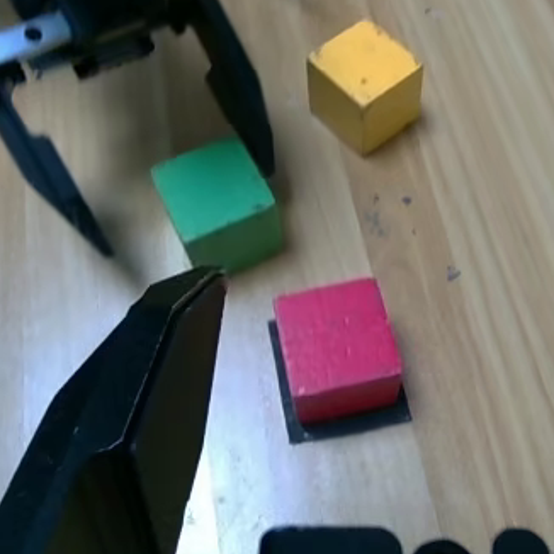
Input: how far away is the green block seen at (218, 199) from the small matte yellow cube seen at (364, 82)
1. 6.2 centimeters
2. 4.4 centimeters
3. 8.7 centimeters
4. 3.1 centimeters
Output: 3. 8.7 centimeters
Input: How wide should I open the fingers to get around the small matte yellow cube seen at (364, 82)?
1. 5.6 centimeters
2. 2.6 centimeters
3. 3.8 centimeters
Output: 1. 5.6 centimeters
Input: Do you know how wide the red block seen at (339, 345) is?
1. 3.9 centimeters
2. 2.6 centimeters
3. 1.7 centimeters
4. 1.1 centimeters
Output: 1. 3.9 centimeters
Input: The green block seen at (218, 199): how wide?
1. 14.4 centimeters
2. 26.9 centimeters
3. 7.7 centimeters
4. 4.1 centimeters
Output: 4. 4.1 centimeters
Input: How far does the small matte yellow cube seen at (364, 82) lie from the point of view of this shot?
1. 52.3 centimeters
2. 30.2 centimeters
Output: 2. 30.2 centimeters
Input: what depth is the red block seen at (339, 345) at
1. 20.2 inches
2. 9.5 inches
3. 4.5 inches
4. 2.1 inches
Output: 2. 9.5 inches
